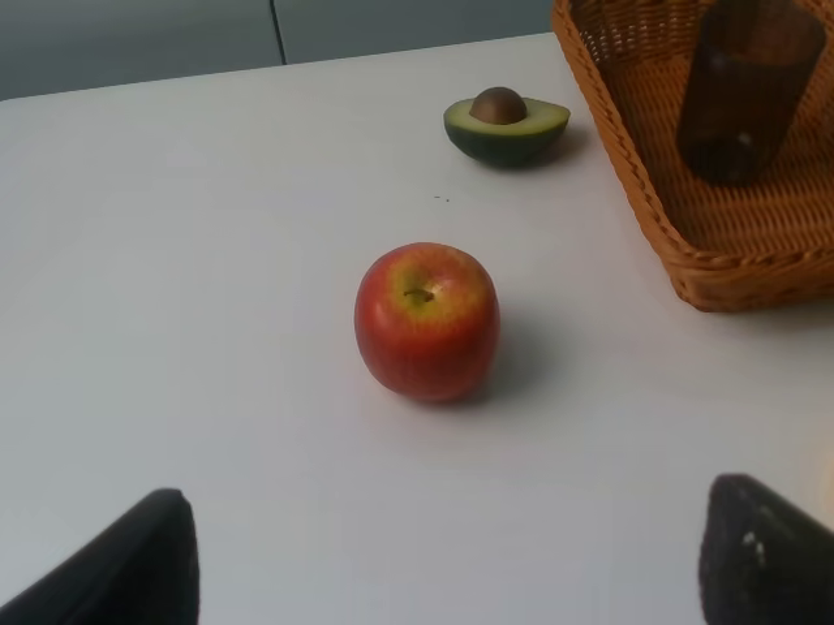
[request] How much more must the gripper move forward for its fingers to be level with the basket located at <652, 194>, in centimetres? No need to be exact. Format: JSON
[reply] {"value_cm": 33}
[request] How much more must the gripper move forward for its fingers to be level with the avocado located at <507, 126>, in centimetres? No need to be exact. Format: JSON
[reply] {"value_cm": 43}
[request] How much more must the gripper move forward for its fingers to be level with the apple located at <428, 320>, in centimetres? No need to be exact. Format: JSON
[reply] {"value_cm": 26}
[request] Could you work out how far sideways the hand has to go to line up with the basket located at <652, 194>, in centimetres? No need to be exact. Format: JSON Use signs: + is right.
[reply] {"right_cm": 12}
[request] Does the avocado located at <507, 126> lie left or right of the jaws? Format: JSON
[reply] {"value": "right"}
